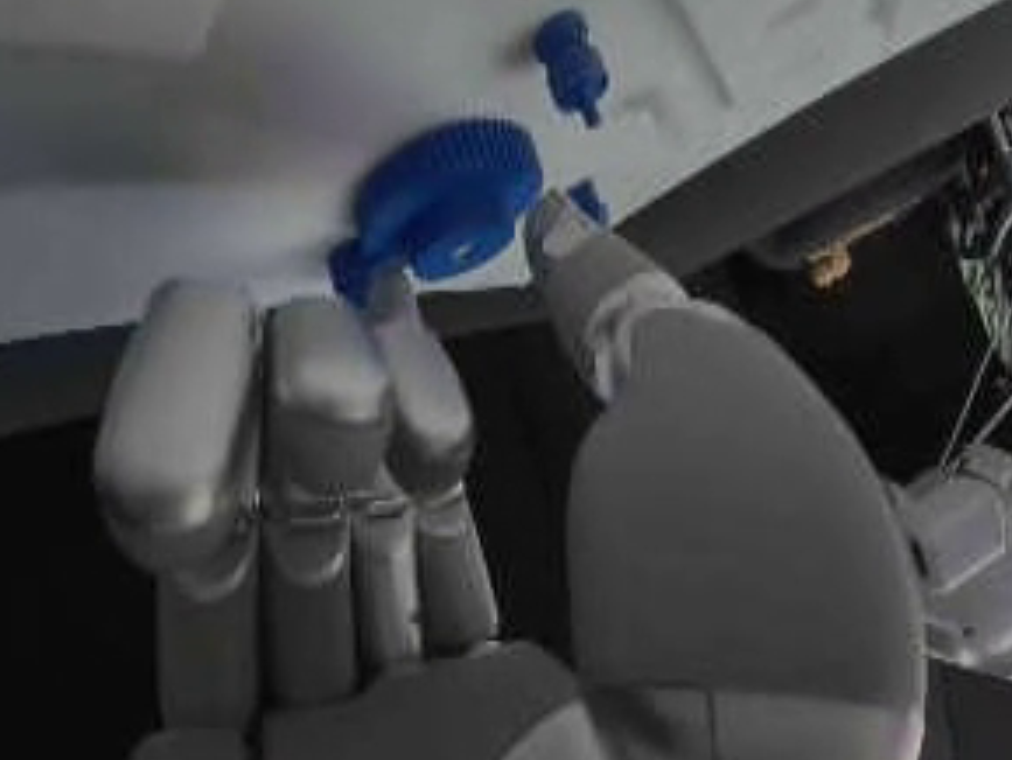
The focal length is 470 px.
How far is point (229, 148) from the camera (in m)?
0.090
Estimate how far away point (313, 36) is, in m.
0.074
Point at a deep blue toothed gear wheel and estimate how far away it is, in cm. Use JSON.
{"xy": [446, 201], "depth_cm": 13.0}
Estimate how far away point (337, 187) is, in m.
0.124
